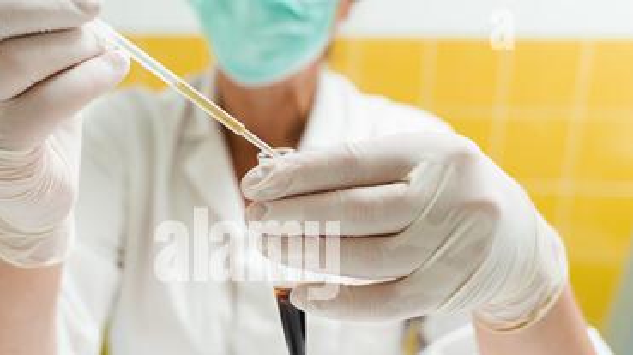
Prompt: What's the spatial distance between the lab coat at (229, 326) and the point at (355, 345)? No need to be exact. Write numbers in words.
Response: Nine centimetres.

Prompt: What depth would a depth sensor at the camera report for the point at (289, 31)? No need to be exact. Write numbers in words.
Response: Sixty-five centimetres.

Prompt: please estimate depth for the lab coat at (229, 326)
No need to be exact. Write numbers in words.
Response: Seventy-five centimetres.

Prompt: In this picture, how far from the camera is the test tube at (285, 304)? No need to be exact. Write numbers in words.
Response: Fifty-one centimetres.

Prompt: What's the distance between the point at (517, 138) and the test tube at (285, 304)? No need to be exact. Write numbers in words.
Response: Forty-two centimetres.

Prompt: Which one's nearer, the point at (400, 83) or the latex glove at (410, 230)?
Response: The latex glove at (410, 230).

